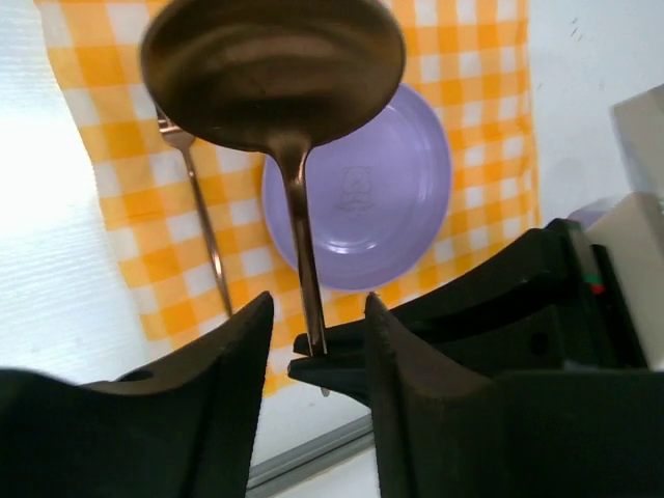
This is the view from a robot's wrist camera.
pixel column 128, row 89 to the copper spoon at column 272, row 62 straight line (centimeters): 20.9
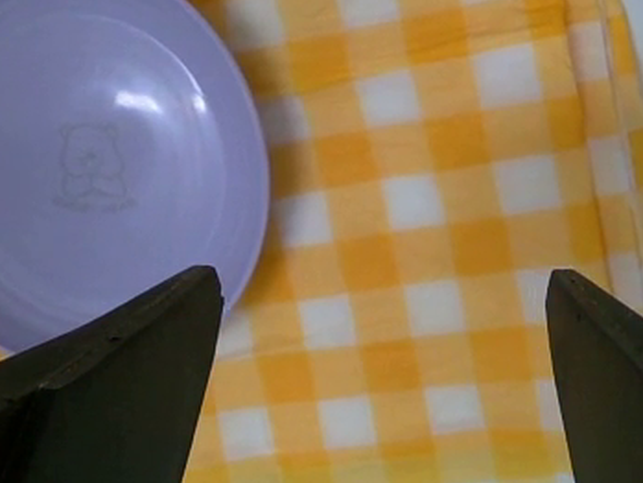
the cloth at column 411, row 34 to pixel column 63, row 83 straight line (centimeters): 16.7
